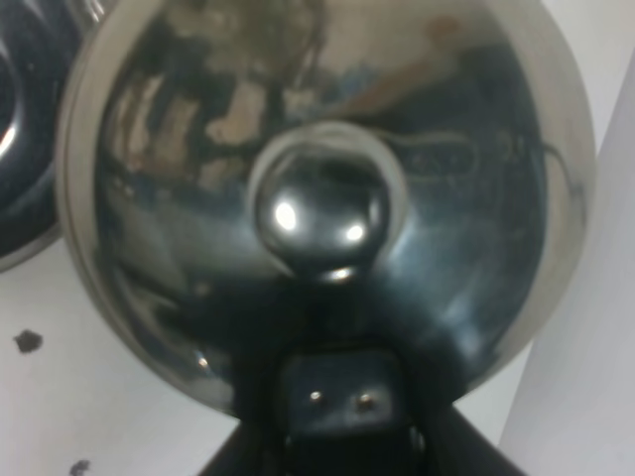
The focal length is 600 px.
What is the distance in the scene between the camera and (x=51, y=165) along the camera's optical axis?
0.160 metres

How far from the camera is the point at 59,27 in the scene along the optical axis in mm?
147

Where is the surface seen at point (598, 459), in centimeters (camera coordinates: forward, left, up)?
(48.1, -22.6, -17.4)

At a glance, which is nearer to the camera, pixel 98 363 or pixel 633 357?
pixel 98 363

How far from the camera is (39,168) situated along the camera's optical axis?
0.159 meters

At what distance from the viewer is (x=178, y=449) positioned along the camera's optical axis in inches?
10.24

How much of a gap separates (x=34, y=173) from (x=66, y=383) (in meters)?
0.081

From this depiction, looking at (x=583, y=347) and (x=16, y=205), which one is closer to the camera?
(x=16, y=205)

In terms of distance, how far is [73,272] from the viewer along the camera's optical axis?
0.609 ft

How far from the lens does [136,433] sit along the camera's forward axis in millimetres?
238

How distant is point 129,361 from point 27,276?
55 millimetres

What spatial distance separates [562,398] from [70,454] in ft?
1.373

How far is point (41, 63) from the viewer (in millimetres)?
148

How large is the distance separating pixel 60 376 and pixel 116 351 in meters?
0.019

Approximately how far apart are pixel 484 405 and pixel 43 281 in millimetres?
394

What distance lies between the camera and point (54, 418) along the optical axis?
0.682 ft

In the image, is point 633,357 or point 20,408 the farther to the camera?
point 633,357

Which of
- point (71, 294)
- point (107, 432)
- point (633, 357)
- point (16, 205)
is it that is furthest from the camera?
point (633, 357)

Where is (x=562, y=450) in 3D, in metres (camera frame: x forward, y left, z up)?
(0.510, -0.208, -0.176)

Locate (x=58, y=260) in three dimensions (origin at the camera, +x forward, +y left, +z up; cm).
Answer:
(18.0, 7.7, -0.6)

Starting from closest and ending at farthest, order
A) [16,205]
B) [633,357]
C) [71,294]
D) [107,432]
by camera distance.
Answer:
1. [16,205]
2. [71,294]
3. [107,432]
4. [633,357]

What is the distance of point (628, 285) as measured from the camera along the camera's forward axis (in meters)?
0.463
